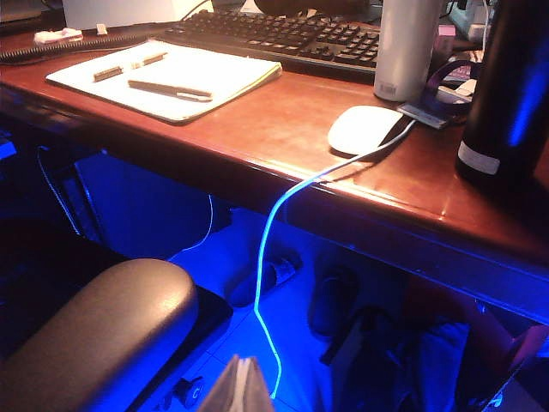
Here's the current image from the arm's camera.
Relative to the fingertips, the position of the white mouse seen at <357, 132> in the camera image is higher.
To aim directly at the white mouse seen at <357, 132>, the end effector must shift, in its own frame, down.
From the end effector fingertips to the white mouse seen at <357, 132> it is 0.359 metres.
